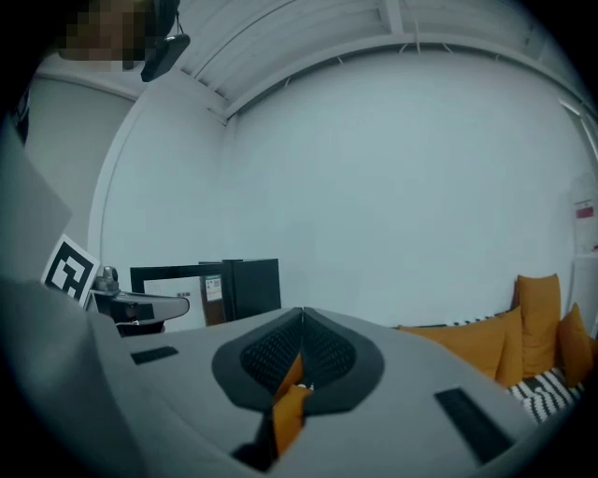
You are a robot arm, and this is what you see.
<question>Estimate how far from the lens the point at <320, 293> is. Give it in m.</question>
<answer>The point at <320, 293> sits about 0.755m away.</answer>
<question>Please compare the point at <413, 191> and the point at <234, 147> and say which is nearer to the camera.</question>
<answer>I'd say the point at <413, 191>.</answer>
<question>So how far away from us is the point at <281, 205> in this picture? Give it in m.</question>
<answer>I'd estimate 0.902m.</answer>
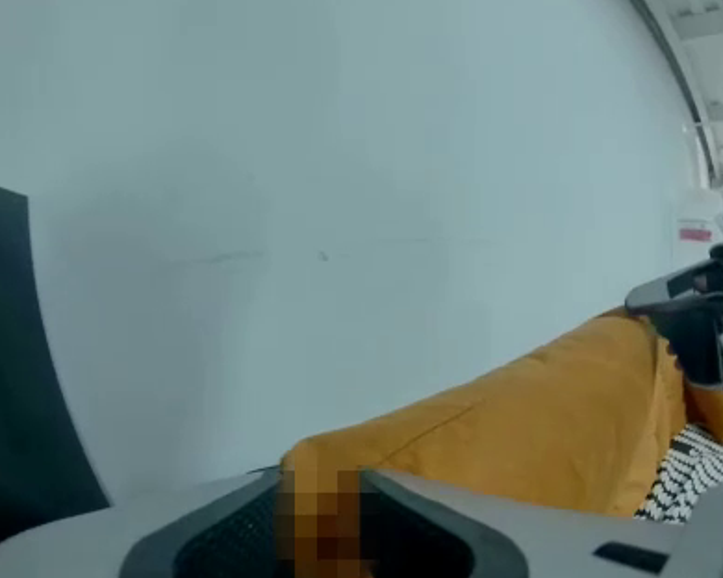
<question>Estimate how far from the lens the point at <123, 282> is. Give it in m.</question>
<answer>The point at <123, 282> sits about 0.228m away.</answer>
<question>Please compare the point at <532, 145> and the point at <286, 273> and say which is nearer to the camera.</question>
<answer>I'd say the point at <286, 273>.</answer>
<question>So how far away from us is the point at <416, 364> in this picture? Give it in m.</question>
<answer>I'd estimate 0.400m.</answer>
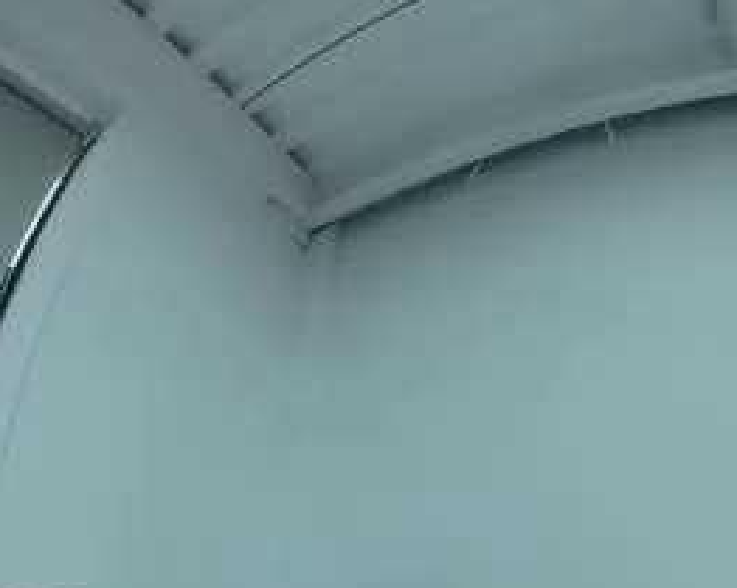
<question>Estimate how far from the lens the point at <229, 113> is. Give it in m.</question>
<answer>The point at <229, 113> sits about 1.773m away.</answer>
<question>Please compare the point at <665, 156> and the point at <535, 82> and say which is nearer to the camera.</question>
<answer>I'd say the point at <665, 156>.</answer>
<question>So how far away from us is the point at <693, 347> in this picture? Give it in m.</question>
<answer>I'd estimate 0.964m.</answer>
